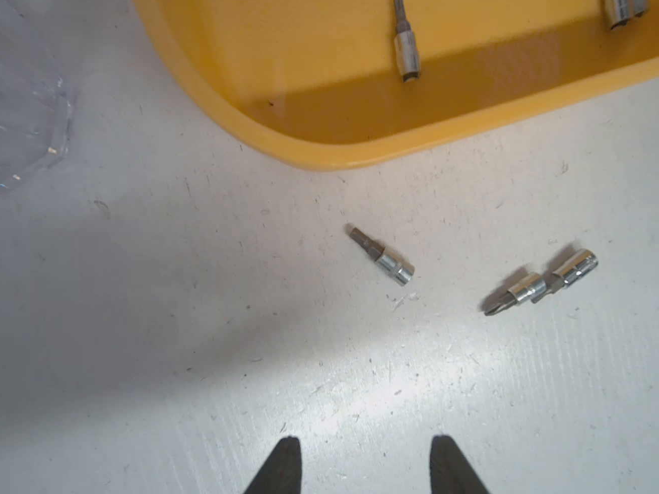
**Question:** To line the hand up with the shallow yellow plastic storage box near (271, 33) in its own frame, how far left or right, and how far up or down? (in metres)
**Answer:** Left by 0.029 metres, up by 0.098 metres.

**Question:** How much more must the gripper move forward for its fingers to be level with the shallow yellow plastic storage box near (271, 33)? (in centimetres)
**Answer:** Around 11.5 centimetres.

